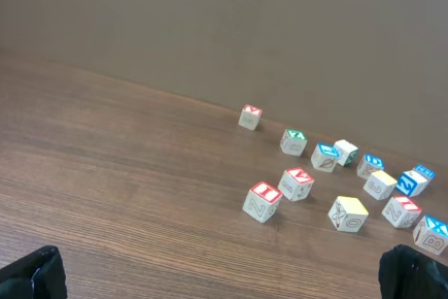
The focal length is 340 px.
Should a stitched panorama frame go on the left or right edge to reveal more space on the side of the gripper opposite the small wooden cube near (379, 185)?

Left.

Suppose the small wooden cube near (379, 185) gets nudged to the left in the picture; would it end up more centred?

Yes.

